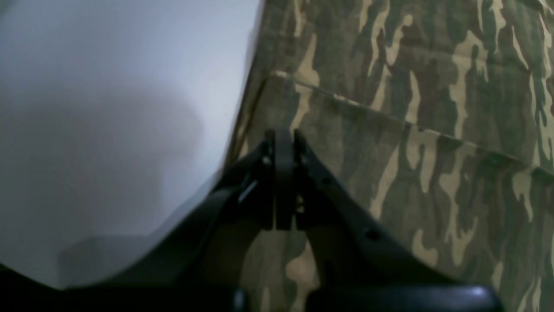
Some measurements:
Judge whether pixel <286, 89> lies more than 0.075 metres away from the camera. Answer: yes
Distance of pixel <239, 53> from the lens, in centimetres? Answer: around 16.7 centimetres
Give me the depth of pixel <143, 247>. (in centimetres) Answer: around 13.8 centimetres
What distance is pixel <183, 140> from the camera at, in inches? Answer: around 6.0 inches
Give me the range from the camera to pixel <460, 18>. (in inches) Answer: around 7.6 inches
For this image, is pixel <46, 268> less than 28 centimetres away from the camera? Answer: yes
